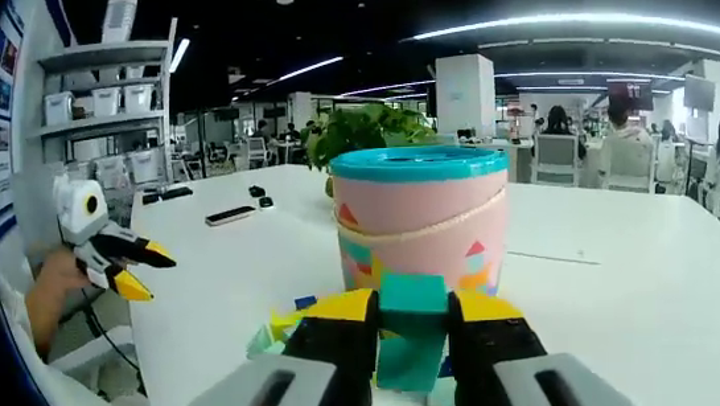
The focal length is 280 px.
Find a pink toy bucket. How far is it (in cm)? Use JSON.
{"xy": [420, 210], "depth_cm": 22.6}
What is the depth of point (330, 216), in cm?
74.2
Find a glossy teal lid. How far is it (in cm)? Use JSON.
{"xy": [408, 164], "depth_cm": 22.8}
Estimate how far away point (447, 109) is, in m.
5.050
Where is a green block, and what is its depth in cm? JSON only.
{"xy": [414, 299], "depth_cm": 10.8}
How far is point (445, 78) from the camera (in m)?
5.020
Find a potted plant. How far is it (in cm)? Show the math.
Position in the image: (375, 124)
Opposite edges: (307, 145), (424, 115)
Apparent size = sqrt((424 - 307)**2 + (145 - 115)**2) = 121 px
Real size ~ 32.8 cm
Distance from the camera = focal length * real size / apparent size = 280 * 32.8 / 121 = 75.9 cm
